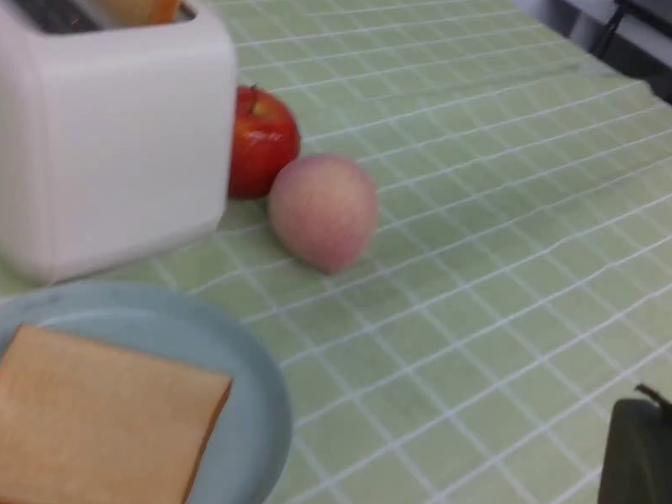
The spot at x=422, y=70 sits 0.82 m from the camera.
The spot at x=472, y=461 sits 0.45 m from the camera.
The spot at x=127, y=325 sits 0.45 m from the camera.
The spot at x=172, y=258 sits 0.51 m from the camera.
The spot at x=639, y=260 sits 0.65 m from the camera.
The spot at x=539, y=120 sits 0.81 m from the camera.
